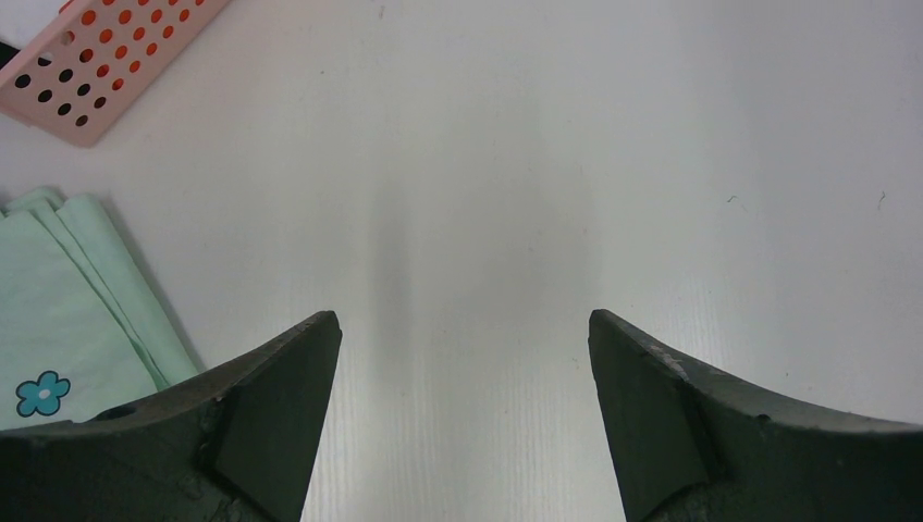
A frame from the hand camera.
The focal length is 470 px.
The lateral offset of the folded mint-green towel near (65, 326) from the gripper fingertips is 22.8 cm left.
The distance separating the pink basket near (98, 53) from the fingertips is 26.3 cm.
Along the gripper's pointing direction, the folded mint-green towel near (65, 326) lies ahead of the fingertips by 6.2 cm.
